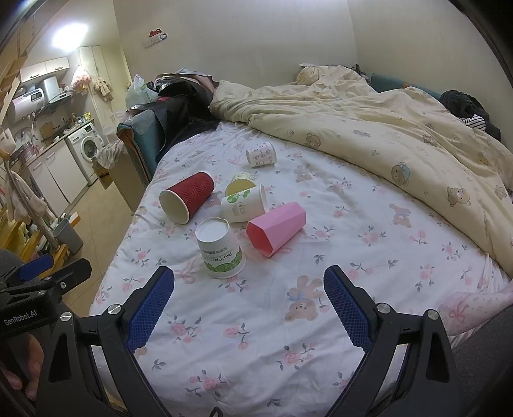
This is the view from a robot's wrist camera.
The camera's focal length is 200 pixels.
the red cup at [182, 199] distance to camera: 0.380 m.
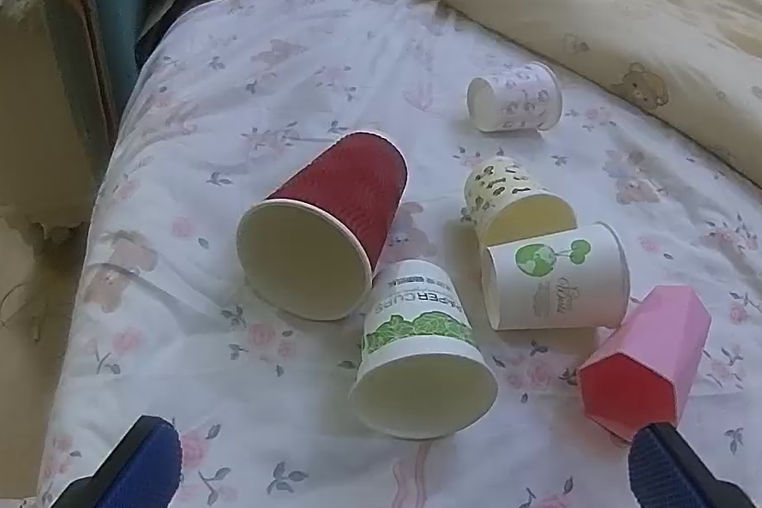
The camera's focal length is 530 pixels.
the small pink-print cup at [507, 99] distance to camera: 0.454 m.
